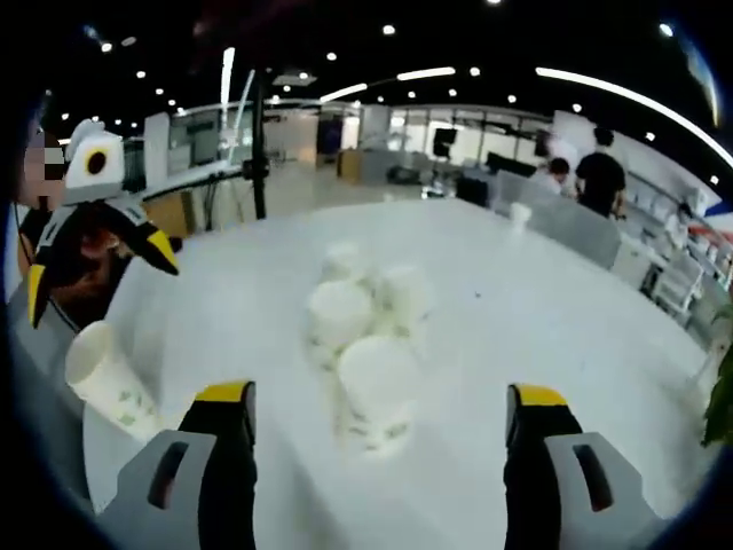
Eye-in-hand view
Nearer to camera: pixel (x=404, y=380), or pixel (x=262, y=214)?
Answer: Pixel (x=404, y=380), I think.
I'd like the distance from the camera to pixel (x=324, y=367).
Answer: 19.5 centimeters, roughly.
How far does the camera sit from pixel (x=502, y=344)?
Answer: 27.0 centimeters or so.
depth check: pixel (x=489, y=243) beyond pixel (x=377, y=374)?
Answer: Yes.
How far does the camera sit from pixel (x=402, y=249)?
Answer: I'd say 48.2 centimeters.
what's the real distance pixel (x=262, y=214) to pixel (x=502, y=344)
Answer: It comes to 72.5 centimeters.
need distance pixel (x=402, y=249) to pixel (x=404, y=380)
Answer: About 36.7 centimeters apart.
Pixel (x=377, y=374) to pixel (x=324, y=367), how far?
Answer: approx 7.8 centimeters
